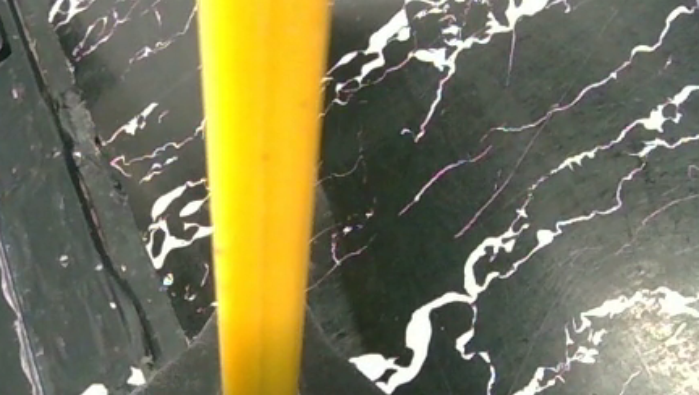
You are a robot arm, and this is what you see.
Query: farther from camera: pixel (230, 272) or pixel (419, 96)?
(A) pixel (419, 96)
(B) pixel (230, 272)
Result: A
Query: farther from camera: pixel (442, 130) or pixel (99, 220)?
(A) pixel (99, 220)
(B) pixel (442, 130)
Result: A
Query: farther from camera: pixel (643, 188) or pixel (10, 191)?
(A) pixel (10, 191)
(B) pixel (643, 188)
Result: A
Query: distance camera pixel (588, 316)
(A) 0.633m
(B) 0.301m
Result: B
Query: Estimate the true distance between pixel (230, 272) and pixel (643, 188).
(A) 0.184m
(B) 0.285m
Result: B
